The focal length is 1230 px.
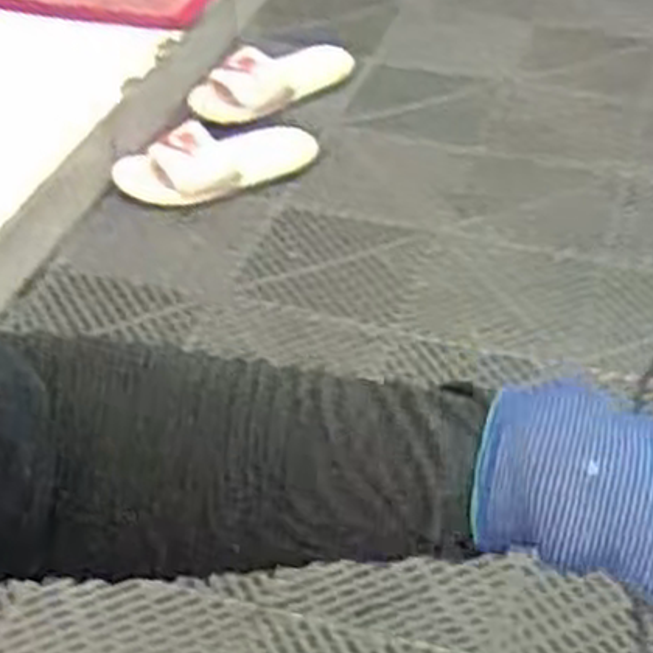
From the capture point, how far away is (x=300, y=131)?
1.533 meters

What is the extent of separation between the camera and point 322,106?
1574mm

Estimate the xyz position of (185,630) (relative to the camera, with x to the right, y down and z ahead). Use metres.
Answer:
(-0.115, 0.248, 1.001)

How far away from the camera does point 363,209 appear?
1449 mm

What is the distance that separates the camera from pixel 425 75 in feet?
5.708

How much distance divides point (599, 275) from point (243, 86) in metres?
0.517

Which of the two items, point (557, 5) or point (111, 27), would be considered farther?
point (557, 5)

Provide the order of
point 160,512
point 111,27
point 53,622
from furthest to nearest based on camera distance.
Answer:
1. point 111,27
2. point 53,622
3. point 160,512

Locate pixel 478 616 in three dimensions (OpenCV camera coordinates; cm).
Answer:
(12.4, 23.8, 99.3)

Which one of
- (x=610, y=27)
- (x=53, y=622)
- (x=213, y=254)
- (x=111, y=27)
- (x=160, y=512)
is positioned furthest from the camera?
(x=610, y=27)

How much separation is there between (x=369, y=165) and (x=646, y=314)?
38.5 cm

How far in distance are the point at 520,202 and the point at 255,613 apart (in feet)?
2.096

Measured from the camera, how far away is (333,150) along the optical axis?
1518mm

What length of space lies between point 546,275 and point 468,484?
1003mm

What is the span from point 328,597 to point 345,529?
60.4 centimetres

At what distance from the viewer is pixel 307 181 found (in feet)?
4.820

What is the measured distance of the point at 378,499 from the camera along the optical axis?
41.9 centimetres

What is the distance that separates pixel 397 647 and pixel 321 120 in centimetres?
76.9

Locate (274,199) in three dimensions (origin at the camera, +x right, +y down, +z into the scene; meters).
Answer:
(-0.059, -0.145, 1.448)

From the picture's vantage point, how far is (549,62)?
173.8 centimetres

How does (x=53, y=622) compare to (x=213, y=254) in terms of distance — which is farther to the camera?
(x=213, y=254)

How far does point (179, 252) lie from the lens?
143.1 cm

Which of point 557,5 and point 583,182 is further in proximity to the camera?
point 557,5
